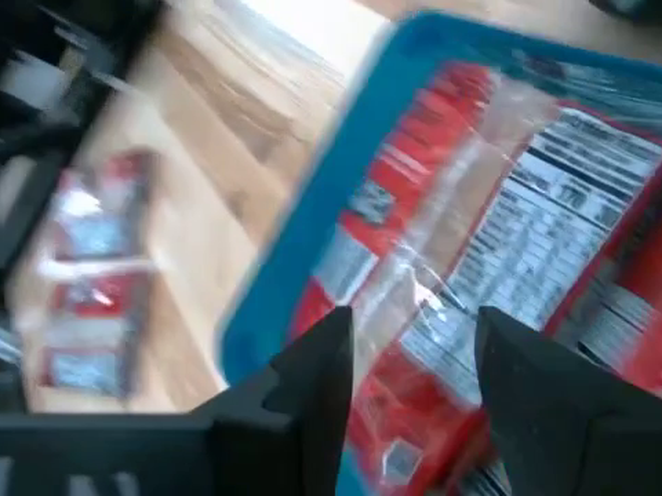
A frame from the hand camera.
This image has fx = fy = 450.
the tray seen at column 299, row 262 side relative to gripper (left/right) - left
fingertip approach distance the tray seen at column 299, row 262 - 128 millimeters
